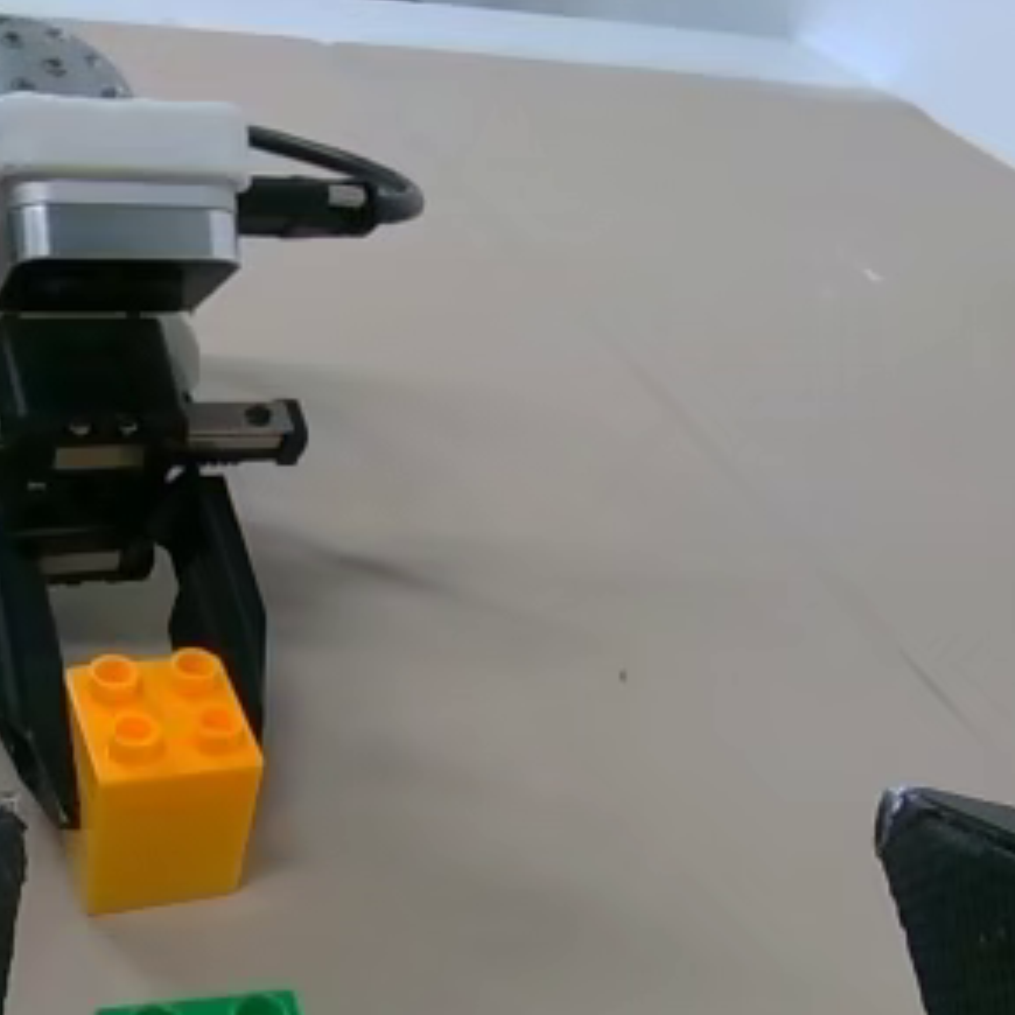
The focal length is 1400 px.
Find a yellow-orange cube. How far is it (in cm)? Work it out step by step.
Pixel: (166, 740)
Opposite edges: (160, 664), (174, 902)
Size in the image = √((174 − 160)² + (902 − 664)²) = 238 px
True size ≈ 4.5 cm
Distance = focal length × true size ÷ size in the image = 1400 × 4.5 ÷ 238 = 26.5 cm
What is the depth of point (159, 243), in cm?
24.5
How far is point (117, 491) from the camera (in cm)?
30.5
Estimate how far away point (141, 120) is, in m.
0.24
